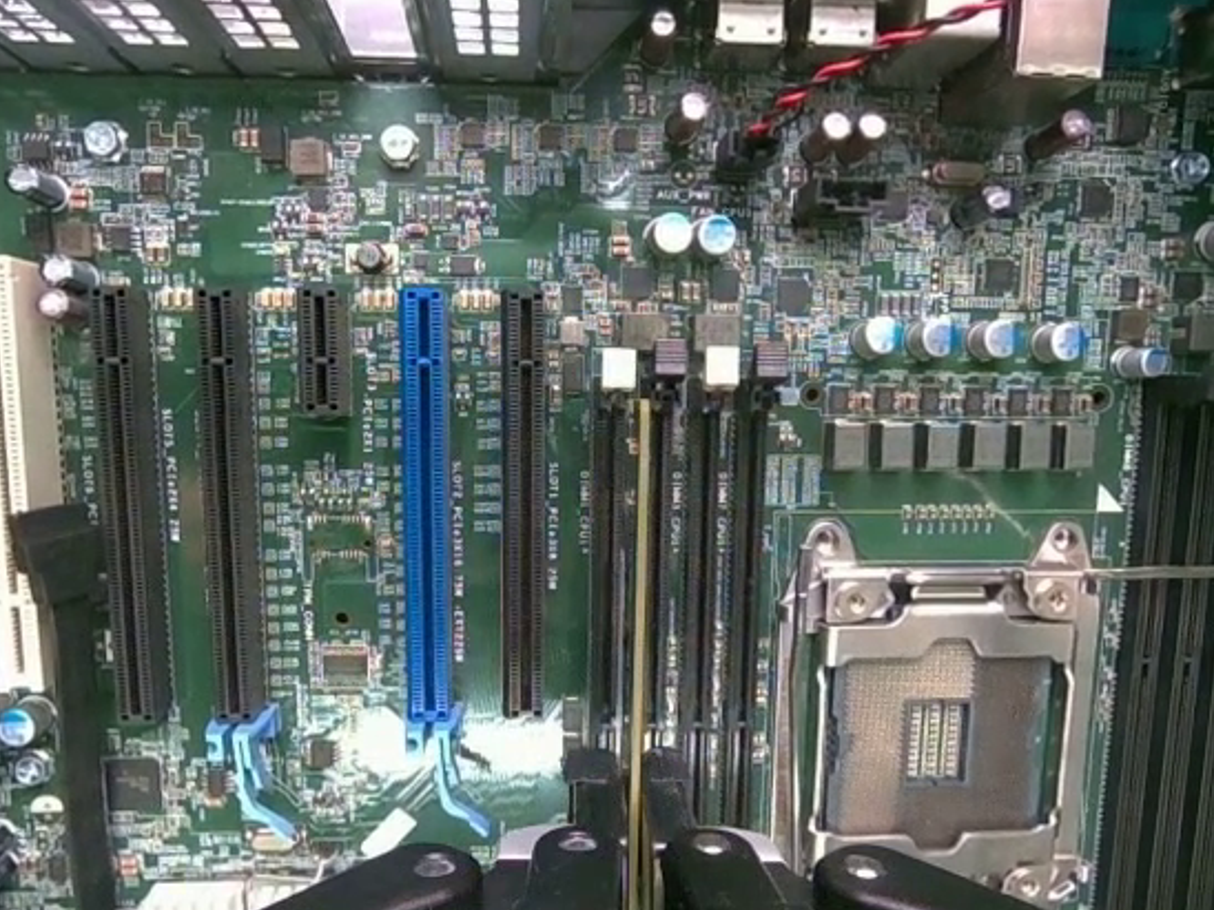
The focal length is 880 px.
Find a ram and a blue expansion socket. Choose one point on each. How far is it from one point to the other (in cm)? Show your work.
Ram: pixel (641, 616), depth ≈ 19.1 cm
Blue expansion socket: pixel (426, 505), depth ≈ 18.6 cm
Gap across the image ≈ 5.2 cm
Depth gap = 19.1 - 18.6 = 0.5 cm
Straight-line distance = √(gap across the image² + depth gap²) = √(5.2² + 0.5²) = 5.2 cm
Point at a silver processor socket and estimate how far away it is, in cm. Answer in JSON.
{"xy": [942, 716], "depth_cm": 20.3}
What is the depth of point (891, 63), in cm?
17.2
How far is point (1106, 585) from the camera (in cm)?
20.4
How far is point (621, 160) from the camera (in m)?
0.184
